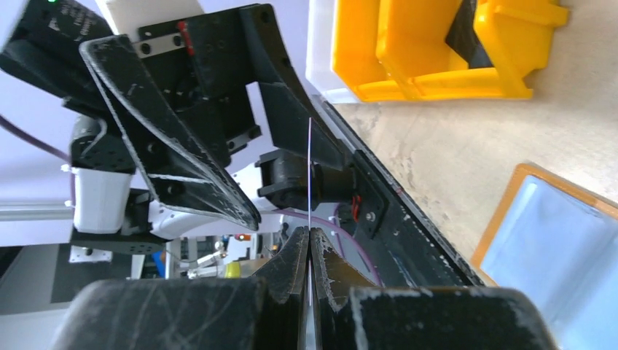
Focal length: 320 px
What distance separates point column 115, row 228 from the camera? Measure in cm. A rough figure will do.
It's about 44 centimetres away.
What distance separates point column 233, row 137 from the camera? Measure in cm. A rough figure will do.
It's about 24 centimetres away.
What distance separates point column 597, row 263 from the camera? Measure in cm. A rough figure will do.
It's about 20 centimetres away.
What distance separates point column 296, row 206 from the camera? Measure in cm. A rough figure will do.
It's about 45 centimetres away.
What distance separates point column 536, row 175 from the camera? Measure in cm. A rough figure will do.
It's about 24 centimetres away.
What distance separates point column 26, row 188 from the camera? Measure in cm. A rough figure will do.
It's about 61 centimetres away.
